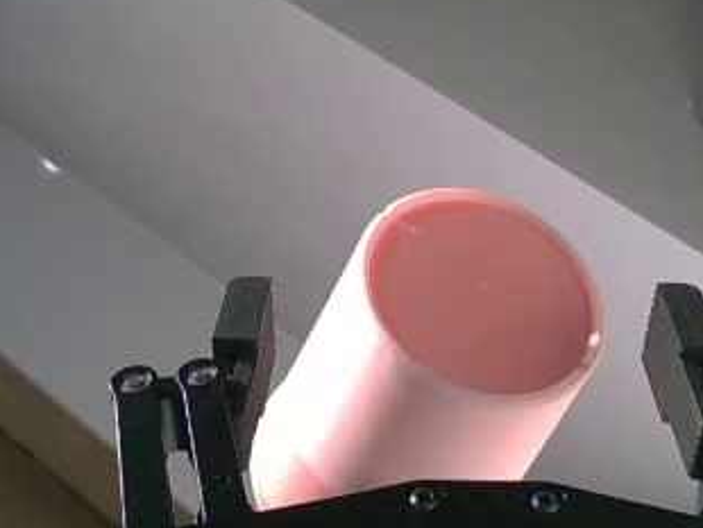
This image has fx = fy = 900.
Which is closer to the camera if you compare point (66, 443) and point (568, 368)? Reply in plain English.
Of point (66, 443) and point (568, 368), the lower depth value goes to point (568, 368).
Which one is closer to the lens, point (375, 28) or the cup at pixel (445, 370), in this image? Reply in plain English.
Weighing point (375, 28) against the cup at pixel (445, 370) for camera distance, the nearer is the cup at pixel (445, 370).
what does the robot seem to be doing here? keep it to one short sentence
it seems to be lining up its open gripper to grab the object between its jaws.
distance camera point (311, 443)
Reply in plain English.
Relative to the camera, point (311, 443) sits at a depth of 20.9 cm.
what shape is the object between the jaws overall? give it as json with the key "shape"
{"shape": "cylinder"}
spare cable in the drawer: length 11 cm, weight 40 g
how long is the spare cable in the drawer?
11 cm long
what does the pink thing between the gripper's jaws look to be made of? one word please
plastic
